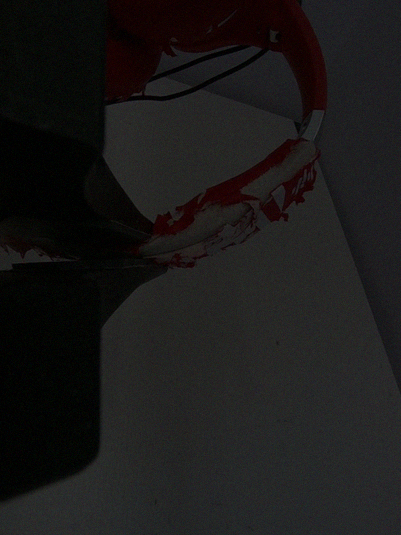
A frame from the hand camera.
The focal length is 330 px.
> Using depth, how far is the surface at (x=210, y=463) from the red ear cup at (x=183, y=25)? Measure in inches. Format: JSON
{"answer_in": 16.3}
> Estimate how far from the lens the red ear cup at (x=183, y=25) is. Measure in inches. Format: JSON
{"answer_in": 6.0}
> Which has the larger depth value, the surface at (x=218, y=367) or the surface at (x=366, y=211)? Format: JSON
{"answer": "surface at (x=366, y=211)"}
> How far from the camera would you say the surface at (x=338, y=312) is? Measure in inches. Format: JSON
{"answer_in": 22.9}
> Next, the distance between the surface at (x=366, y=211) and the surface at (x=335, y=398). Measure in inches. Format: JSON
{"answer_in": 15.5}
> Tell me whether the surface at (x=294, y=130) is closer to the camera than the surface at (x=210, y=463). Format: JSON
{"answer": false}
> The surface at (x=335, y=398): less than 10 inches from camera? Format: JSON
{"answer": false}
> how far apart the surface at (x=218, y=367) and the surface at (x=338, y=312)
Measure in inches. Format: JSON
{"answer_in": 10.5}
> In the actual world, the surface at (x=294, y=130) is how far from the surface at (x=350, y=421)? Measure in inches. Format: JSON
{"answer_in": 30.1}
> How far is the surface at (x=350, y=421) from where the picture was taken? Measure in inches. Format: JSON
{"answer_in": 18.6}
